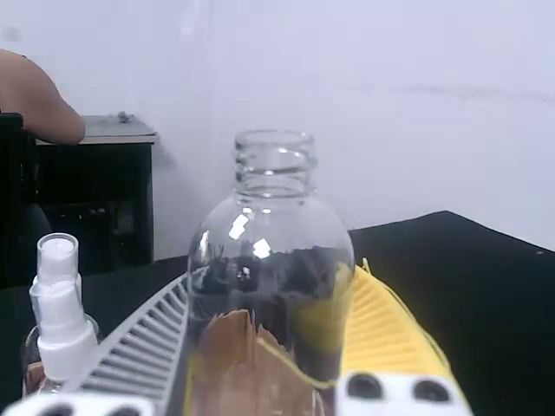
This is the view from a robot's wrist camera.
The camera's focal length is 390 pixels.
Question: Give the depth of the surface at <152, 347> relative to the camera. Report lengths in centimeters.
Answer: Its depth is about 9.0 centimeters.

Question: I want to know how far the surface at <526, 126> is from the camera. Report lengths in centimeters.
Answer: Depth: 64.0 centimeters.

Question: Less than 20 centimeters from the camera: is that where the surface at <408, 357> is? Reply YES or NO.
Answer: YES

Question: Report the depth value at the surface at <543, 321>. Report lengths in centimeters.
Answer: About 45.8 centimeters from the camera.

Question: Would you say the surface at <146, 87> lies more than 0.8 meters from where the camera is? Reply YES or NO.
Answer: YES

